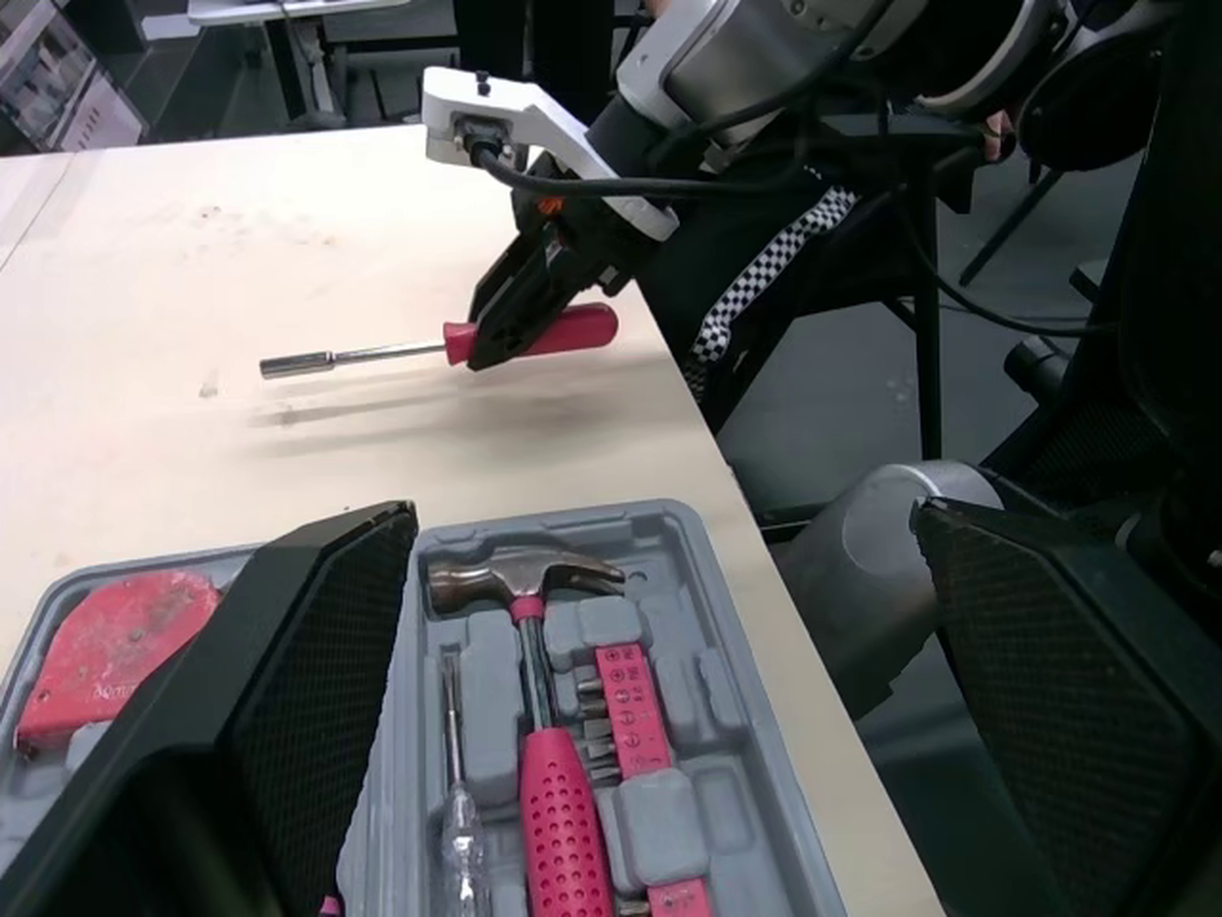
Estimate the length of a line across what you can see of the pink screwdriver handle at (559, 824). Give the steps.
Physical span ≈ 2.1 cm
Endpoints: (524, 828), (596, 820)
Span in pixels = √((596 - 524)² + (828 - 820)²) = 72 px
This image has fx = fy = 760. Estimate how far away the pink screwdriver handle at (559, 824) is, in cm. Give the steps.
Distance = focal length × physical span / span in pixels = 760 × 2.1 / 72 = 22.2 cm
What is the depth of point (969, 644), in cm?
9.0
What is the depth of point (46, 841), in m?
0.051
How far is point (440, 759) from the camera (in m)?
0.232
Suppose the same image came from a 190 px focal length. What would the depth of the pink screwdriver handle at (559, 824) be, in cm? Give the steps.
Distance = focal length × physical span / span in pixels = 190 × 2.1 / 72 = 5.5 cm
